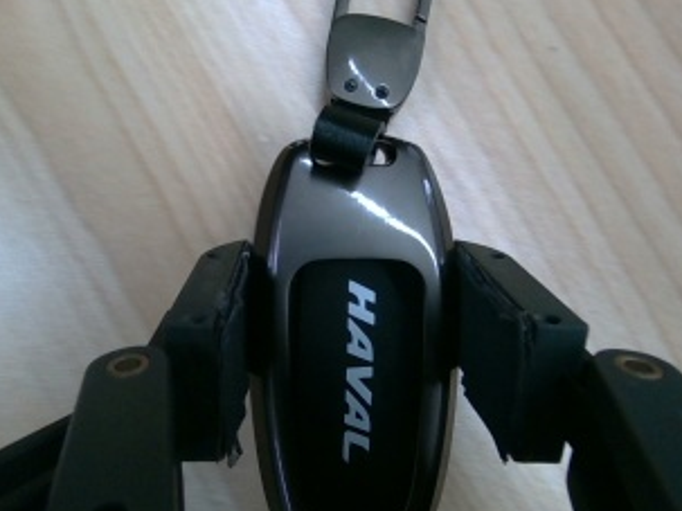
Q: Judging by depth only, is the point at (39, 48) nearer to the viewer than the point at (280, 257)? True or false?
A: false
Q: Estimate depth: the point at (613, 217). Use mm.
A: 120 mm
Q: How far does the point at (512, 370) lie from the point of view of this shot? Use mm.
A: 71 mm
